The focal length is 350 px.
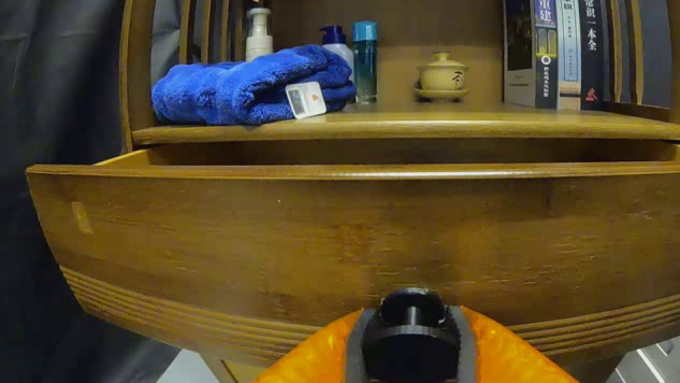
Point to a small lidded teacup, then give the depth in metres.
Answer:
[442, 75], 0.471 metres

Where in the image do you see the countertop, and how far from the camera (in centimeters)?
(415, 124), 25.2 centimeters

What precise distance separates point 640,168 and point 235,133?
27.4cm

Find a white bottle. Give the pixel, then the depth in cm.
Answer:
(259, 33), 49.4 cm

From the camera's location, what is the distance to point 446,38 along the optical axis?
52.7 cm

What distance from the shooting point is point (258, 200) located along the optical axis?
0.499 ft

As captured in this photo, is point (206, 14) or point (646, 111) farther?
point (206, 14)

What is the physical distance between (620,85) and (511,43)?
0.202m

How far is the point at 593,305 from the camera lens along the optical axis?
5.29 inches

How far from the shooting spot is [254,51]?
49.8 cm

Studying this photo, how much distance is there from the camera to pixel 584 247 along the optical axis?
12.8cm

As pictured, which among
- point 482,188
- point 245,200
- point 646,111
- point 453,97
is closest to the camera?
point 482,188

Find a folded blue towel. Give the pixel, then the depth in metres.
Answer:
(248,86), 0.250 metres

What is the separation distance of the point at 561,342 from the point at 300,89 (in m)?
0.300

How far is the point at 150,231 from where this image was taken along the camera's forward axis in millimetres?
174

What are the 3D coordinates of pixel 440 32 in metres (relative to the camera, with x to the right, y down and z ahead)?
(0.162, -0.311, 0.526)

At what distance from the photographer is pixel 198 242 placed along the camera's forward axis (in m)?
0.167

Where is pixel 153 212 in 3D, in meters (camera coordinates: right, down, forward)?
(-0.102, 0.014, 0.170)

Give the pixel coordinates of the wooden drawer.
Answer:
[415,244]

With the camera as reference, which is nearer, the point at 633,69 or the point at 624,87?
the point at 633,69

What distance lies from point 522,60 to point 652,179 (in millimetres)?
378

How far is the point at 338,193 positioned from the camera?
143 millimetres
